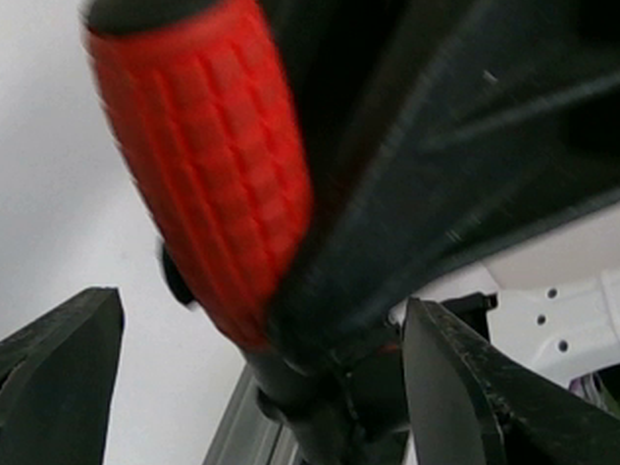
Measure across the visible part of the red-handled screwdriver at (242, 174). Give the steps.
Real size ≈ 2.2 cm
Endpoints: (150, 211), (304, 151)
Size in pixels = √((304 - 150)² + (211 - 151)²) = 165 px
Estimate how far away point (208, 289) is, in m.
0.11
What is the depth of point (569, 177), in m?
0.14
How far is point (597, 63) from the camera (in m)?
0.13
